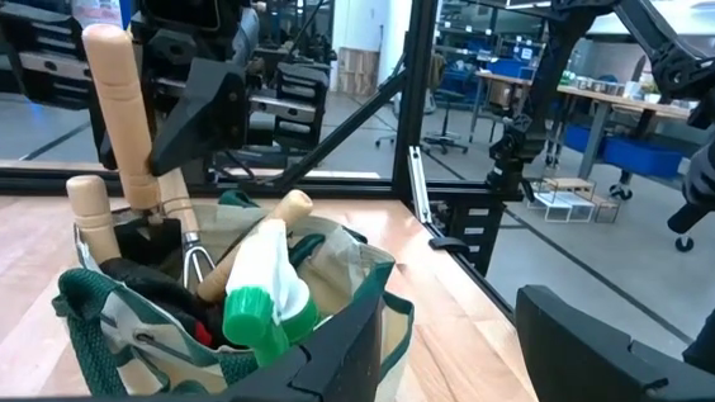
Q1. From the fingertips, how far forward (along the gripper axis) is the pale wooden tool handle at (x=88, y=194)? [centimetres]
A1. That'd be 11.9 cm.

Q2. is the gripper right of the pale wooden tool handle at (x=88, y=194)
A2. Yep.

